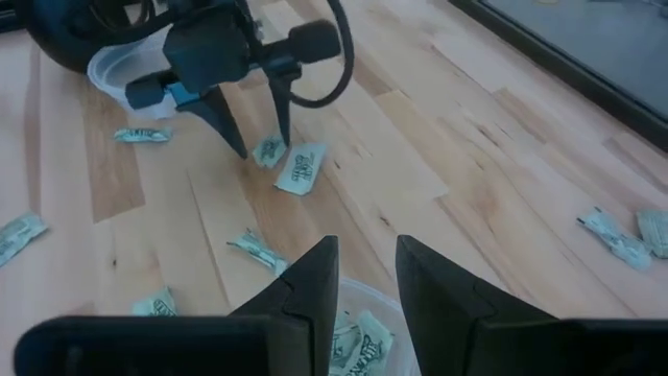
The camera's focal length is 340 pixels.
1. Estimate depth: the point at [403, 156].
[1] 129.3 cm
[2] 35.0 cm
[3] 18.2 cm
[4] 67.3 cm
2
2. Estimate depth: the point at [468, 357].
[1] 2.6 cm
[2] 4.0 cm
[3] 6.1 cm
3
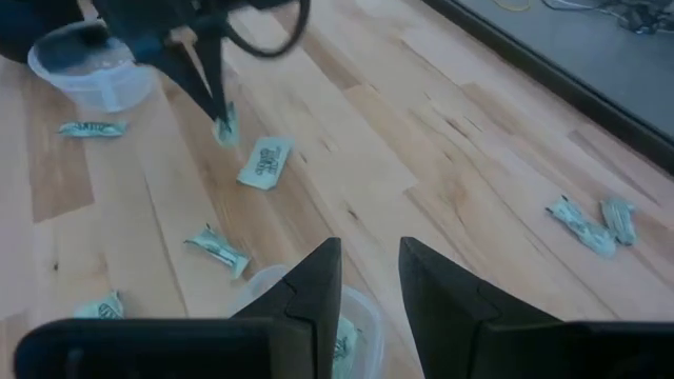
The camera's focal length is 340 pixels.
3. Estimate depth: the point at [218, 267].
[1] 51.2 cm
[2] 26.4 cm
2
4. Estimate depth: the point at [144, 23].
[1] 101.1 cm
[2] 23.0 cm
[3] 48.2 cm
2
